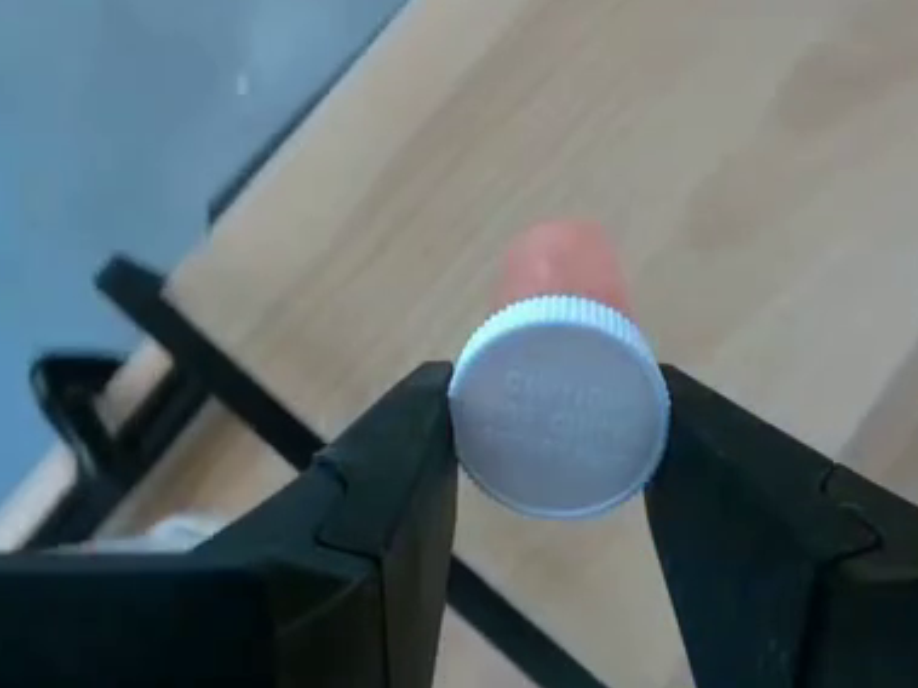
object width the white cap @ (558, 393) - 1 inch
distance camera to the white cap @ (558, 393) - 4 inches
